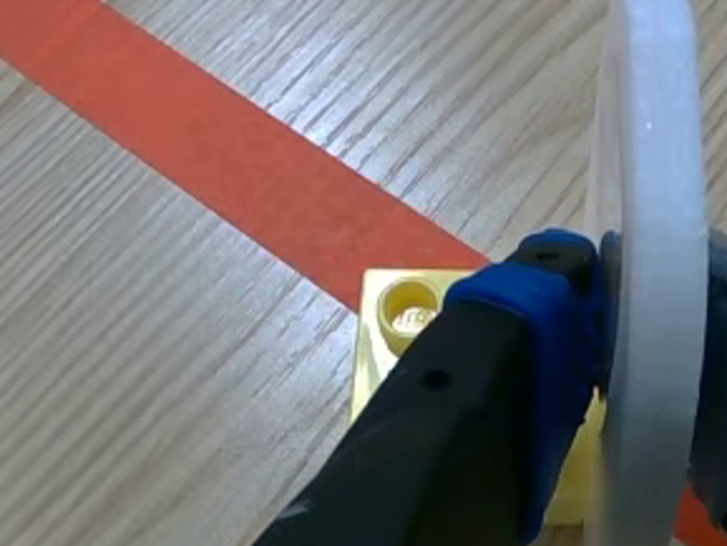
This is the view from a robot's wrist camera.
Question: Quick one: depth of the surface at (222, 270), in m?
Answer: roughly 0.169 meters

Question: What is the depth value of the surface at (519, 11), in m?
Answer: roughly 0.183 meters

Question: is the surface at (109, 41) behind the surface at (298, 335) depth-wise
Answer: yes

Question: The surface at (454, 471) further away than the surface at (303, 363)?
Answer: no

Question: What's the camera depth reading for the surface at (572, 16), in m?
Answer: roughly 0.181 meters

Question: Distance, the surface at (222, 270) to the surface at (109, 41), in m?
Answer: roughly 0.055 meters

